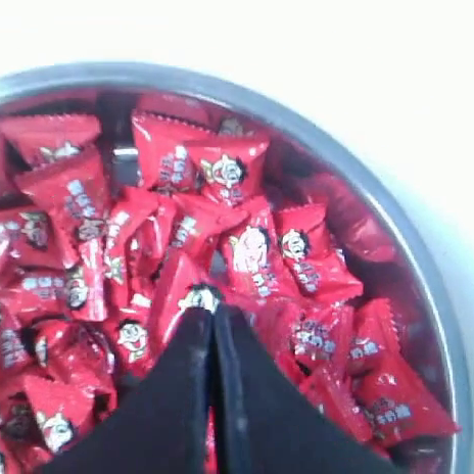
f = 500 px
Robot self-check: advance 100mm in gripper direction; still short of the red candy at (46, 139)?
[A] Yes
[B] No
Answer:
B
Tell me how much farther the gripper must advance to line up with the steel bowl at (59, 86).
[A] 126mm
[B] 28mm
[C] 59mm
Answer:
C
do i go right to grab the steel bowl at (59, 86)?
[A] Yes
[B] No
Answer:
B
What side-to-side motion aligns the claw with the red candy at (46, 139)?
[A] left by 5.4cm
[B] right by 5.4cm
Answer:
A
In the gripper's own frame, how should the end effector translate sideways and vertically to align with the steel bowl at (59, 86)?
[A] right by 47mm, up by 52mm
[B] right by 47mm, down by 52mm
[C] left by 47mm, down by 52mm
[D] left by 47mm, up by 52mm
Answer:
D
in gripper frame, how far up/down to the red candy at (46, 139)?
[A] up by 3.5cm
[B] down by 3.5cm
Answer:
A
